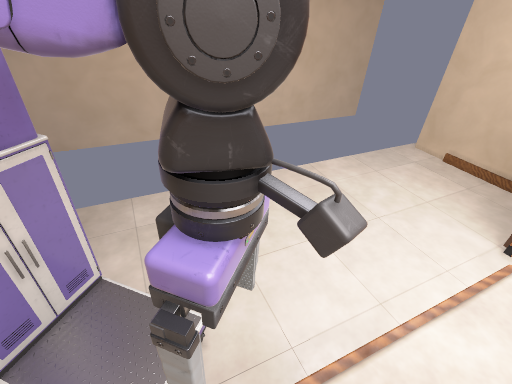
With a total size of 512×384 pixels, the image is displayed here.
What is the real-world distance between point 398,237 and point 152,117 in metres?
2.80

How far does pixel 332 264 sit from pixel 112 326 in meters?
1.28

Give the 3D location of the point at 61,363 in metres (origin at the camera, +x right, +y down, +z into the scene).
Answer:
(-0.752, 0.663, 1.046)

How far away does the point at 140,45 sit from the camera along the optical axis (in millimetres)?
98

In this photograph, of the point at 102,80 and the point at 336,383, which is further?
the point at 102,80

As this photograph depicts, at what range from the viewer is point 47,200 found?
100.2 centimetres

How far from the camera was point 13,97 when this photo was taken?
0.84 m

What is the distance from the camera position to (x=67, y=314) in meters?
1.21

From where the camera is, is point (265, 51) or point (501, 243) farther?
point (501, 243)

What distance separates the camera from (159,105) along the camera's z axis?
310.3cm

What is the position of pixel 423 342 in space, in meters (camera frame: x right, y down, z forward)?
(0.268, 0.241, 0.433)

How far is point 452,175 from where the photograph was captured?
113.86 inches

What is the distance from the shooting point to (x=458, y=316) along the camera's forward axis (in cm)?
47.5

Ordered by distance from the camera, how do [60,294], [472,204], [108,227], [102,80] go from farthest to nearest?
[102,80]
[472,204]
[108,227]
[60,294]

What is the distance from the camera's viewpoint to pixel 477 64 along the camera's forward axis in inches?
106.54

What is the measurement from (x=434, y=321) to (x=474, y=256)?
1.90 m

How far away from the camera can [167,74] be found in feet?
0.34

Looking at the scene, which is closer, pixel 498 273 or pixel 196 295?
pixel 196 295

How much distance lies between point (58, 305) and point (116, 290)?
0.23 meters

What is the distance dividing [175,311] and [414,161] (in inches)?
139.38

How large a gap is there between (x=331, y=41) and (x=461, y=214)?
2.66 meters

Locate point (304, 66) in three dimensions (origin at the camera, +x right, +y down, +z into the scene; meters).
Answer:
(0.651, -1.685, 3.632)

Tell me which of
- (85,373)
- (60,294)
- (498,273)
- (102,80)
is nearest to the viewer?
(498,273)
